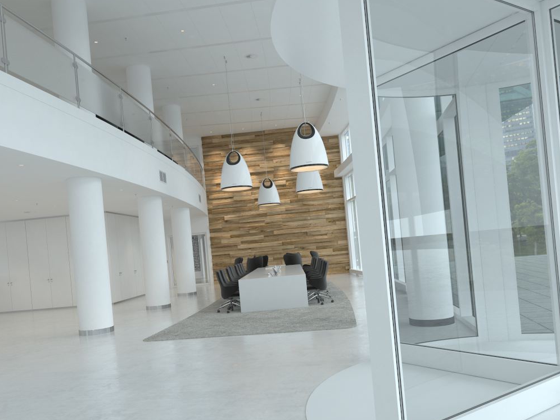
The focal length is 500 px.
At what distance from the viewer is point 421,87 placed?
2.52m

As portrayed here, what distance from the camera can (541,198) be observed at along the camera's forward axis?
7.16 ft

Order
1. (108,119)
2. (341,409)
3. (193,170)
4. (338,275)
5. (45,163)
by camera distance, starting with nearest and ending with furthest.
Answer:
1. (341,409)
2. (45,163)
3. (108,119)
4. (193,170)
5. (338,275)

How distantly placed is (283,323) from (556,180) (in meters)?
7.14

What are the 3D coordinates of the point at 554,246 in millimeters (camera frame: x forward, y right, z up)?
(2152, 1183, -158)

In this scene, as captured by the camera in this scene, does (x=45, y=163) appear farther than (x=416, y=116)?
Yes

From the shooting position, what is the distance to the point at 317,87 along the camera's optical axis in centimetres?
1729

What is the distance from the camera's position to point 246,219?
22.5m

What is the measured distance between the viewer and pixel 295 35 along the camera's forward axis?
4.28m

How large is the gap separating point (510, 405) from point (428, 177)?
1127mm

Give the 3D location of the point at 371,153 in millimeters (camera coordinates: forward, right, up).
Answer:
(2712, 494, 300)

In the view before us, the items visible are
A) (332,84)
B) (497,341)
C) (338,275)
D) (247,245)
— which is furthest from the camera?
(247,245)

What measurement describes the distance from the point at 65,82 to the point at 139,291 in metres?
11.3

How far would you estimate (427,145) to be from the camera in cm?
249

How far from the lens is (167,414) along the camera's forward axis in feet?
13.9

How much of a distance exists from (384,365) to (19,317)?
47.7 ft

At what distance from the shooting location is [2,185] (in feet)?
32.6

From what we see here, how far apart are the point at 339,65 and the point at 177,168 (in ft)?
35.3

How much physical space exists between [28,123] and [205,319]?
5.06 m

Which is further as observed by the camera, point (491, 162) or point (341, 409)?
point (341, 409)

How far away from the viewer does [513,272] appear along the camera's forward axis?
2231mm

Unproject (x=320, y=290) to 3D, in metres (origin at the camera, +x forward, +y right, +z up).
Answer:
(11.31, 0.93, -1.84)

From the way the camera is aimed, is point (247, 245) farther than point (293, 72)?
Yes
